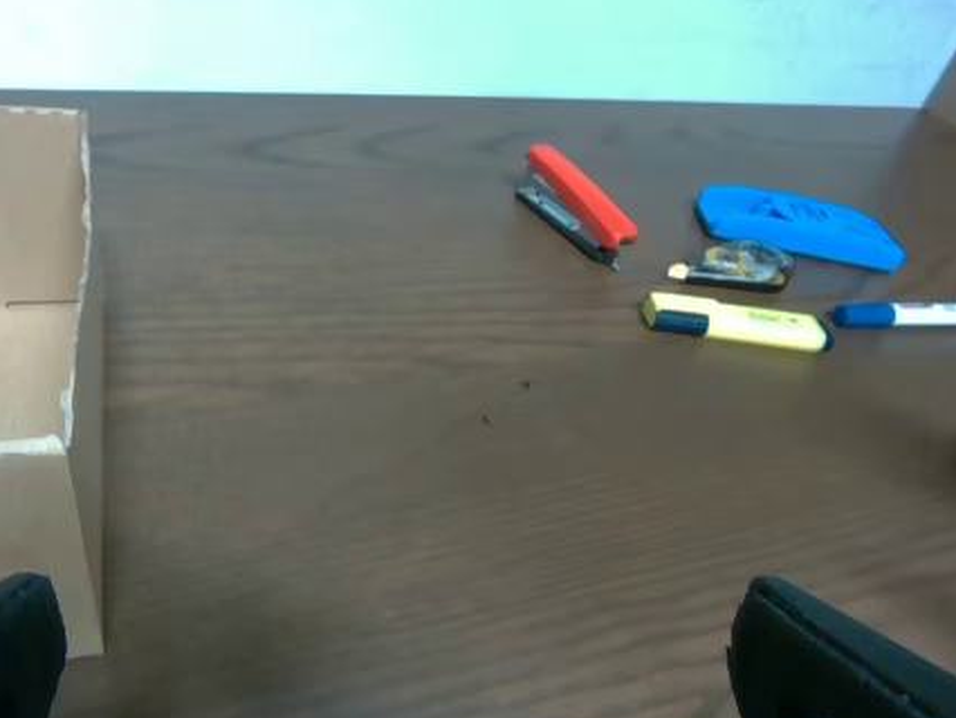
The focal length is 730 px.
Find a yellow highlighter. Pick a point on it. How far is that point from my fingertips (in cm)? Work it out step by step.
Where the fingertips would meet: at (384, 615), depth: about 9.5 cm
Yellow highlighter: at (692, 315), depth: about 42.3 cm
Forward = object depth - fingertip depth = 42.3 - 9.5 = 32.8 cm
Right of the fingertips: about 17.6 cm
Down from the fingertips: about -5.8 cm
Distance = sqrt(forward^2 + right^2 + down^2) = sqrt(32.8^2 + 17.6^2 + (-5.8)^2) = 37.7 cm
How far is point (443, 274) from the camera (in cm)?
43.6
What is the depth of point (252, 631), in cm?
24.8
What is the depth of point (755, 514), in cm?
33.0
